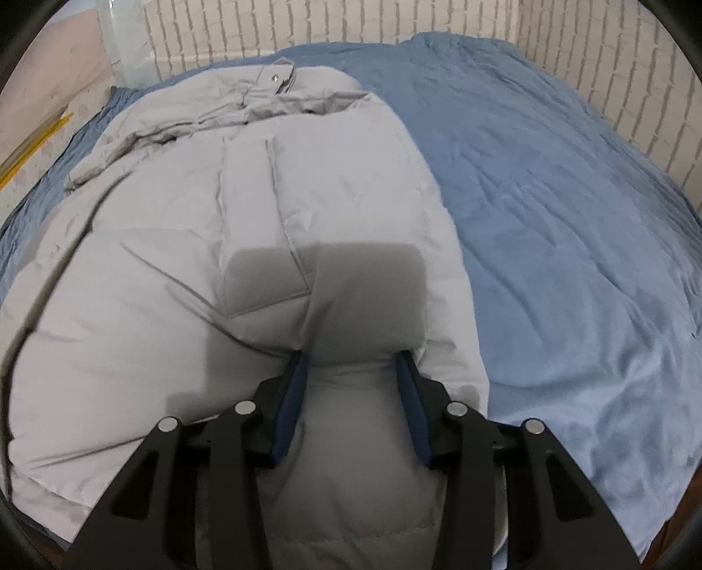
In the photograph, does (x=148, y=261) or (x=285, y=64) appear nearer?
(x=148, y=261)

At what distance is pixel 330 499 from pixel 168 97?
447 mm

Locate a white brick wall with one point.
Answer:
(351, 22)

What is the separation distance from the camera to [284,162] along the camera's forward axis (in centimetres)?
15.7

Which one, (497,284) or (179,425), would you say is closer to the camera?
(179,425)

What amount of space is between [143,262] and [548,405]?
0.736 ft

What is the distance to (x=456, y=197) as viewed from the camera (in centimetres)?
20.1

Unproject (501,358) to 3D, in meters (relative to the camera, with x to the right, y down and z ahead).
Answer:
(0.079, 0.036, 0.124)

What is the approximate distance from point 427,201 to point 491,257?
6.2cm

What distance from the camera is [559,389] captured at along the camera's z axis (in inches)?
4.20

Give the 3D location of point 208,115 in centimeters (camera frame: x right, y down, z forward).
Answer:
(-16.7, -20.2, 23.2)

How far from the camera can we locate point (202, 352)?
0.338ft

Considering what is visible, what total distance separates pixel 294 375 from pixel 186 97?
0.366 meters

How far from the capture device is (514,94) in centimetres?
42.7

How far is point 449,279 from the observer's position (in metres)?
0.125

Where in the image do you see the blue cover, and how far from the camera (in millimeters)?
(548, 219), 184 millimeters

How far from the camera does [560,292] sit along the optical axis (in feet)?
0.469

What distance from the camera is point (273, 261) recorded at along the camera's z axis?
117 mm

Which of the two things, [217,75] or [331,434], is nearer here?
[331,434]
